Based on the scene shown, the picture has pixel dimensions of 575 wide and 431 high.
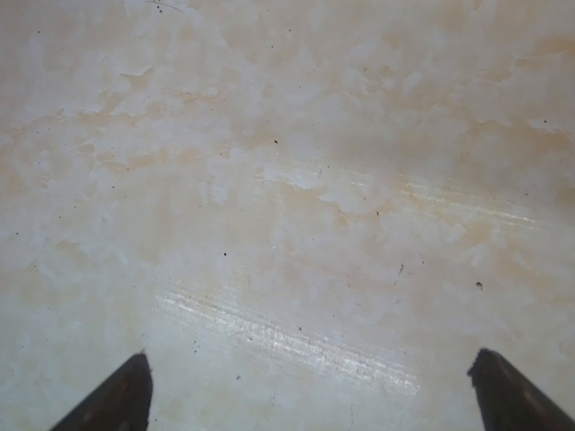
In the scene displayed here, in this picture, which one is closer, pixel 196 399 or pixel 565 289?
pixel 565 289

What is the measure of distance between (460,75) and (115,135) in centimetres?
24.2

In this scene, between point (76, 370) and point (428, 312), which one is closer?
point (428, 312)

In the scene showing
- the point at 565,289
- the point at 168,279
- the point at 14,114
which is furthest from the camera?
the point at 14,114

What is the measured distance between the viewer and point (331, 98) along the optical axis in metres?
0.22

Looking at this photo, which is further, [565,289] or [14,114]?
[14,114]

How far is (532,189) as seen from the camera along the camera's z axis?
0.20 metres

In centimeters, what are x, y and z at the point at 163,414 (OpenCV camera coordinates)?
(-8.5, 12.9, 27.1)

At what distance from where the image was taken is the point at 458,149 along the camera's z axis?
203 millimetres

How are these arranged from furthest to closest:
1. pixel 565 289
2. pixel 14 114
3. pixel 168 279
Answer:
pixel 14 114
pixel 168 279
pixel 565 289

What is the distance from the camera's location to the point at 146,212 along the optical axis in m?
0.26

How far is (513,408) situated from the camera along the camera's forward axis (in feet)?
0.26

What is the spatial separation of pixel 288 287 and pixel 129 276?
118 millimetres

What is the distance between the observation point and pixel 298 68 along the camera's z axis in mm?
224

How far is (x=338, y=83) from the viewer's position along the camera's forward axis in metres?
0.22

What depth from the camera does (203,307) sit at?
25.6 cm

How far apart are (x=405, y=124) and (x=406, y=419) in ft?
0.56

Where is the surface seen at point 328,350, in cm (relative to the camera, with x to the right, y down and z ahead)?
(2.7, 8.0, 23.5)

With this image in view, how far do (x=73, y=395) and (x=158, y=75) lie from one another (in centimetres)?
23.1

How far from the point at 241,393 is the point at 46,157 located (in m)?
0.22

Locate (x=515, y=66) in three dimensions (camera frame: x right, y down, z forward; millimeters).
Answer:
(135, -83, 190)

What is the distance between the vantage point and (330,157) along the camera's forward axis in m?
0.22

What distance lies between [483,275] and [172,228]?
0.21 m
